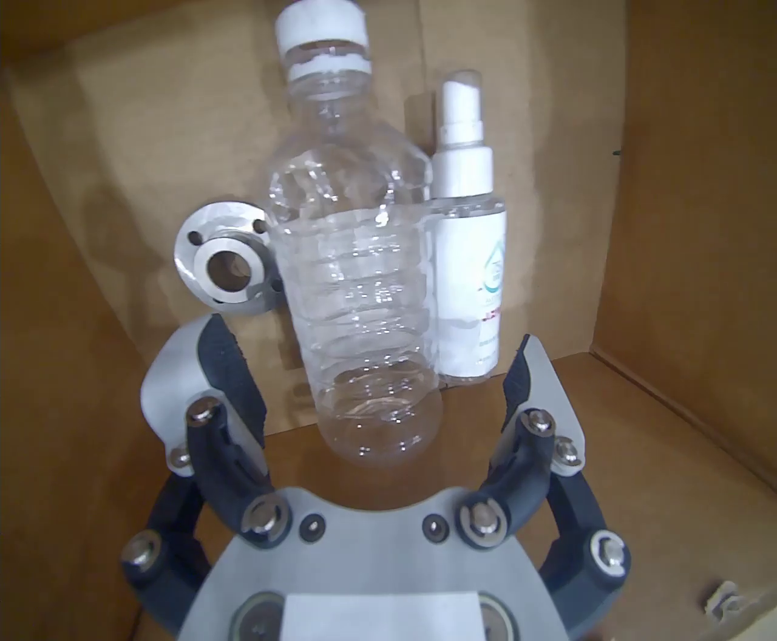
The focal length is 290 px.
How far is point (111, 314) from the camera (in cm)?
14.9
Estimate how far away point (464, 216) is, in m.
0.122
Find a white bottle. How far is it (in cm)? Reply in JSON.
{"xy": [470, 227], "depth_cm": 12.3}
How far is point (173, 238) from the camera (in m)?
0.140
